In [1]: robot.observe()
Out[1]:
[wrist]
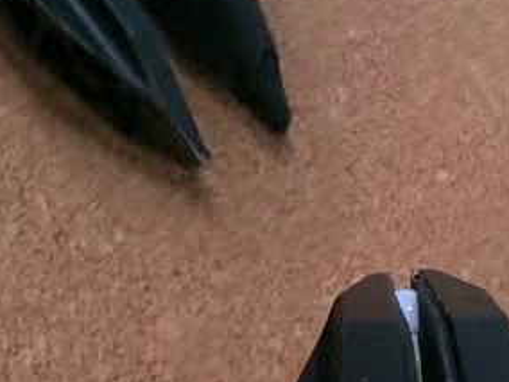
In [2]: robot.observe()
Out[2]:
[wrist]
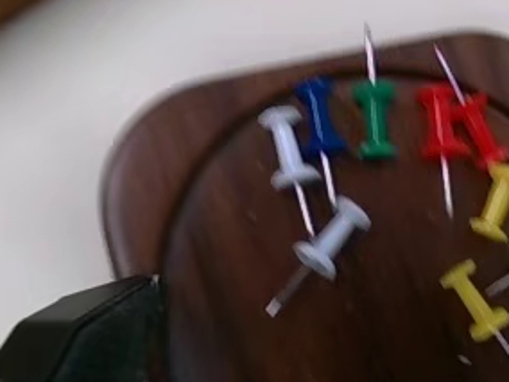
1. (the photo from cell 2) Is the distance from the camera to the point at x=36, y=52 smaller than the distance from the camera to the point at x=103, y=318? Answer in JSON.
{"result": false}
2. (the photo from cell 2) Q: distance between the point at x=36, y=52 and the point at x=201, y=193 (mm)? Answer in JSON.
{"result_mm": 42}
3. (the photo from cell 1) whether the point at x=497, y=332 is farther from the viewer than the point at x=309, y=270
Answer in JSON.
{"result": false}
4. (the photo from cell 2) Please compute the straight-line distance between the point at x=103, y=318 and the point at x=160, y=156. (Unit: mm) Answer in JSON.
{"result_mm": 49}
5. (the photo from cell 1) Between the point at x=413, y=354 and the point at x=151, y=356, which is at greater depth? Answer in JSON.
{"result": "point at x=151, y=356"}
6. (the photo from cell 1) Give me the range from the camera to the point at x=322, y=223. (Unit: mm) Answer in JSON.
{"result_mm": 172}
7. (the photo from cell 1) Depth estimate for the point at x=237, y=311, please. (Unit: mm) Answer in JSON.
{"result_mm": 155}
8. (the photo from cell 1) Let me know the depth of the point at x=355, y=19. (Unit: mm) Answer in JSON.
{"result_mm": 215}
